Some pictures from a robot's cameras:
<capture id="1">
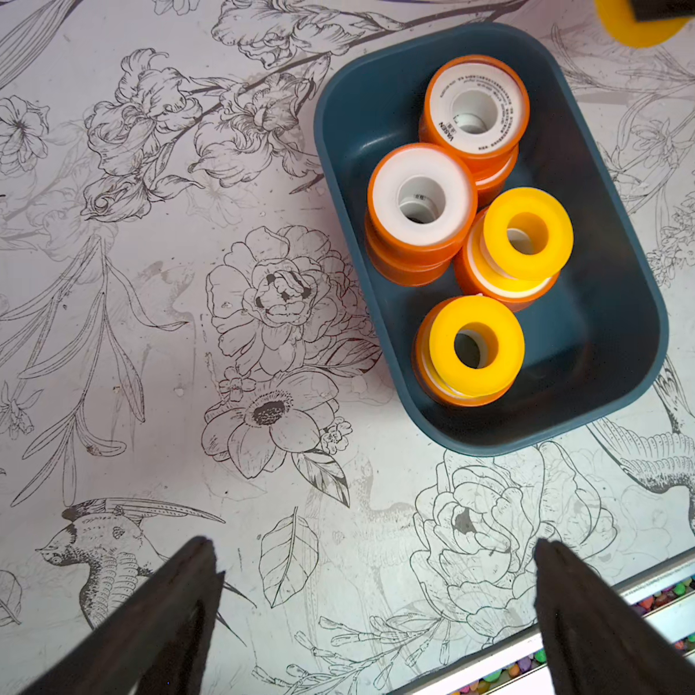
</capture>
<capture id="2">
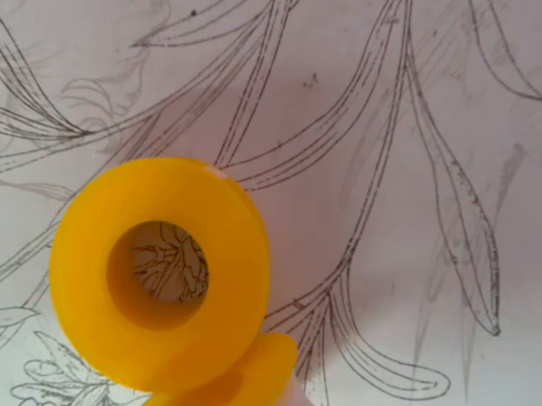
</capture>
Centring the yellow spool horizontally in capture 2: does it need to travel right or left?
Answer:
right
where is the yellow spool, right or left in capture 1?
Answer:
right
